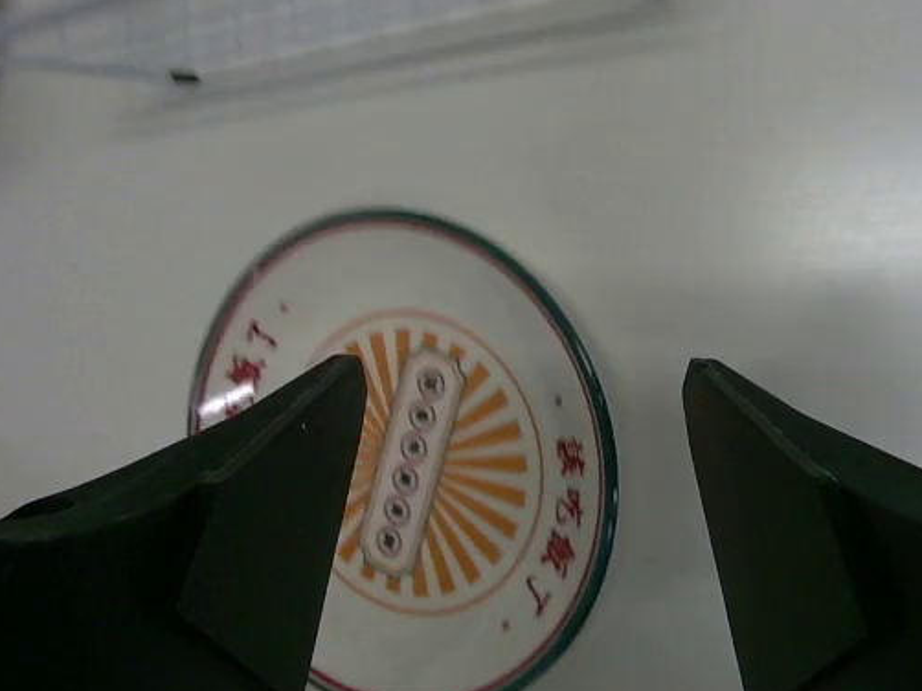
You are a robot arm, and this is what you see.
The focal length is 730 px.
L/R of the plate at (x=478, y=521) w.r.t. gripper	Left
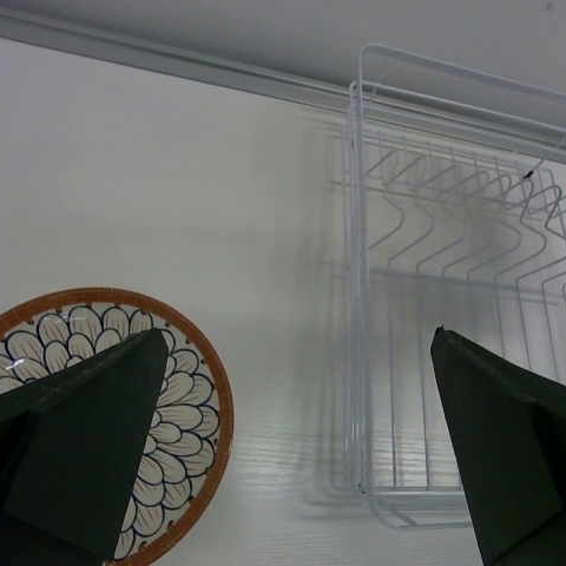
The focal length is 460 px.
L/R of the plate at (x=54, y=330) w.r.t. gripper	Left
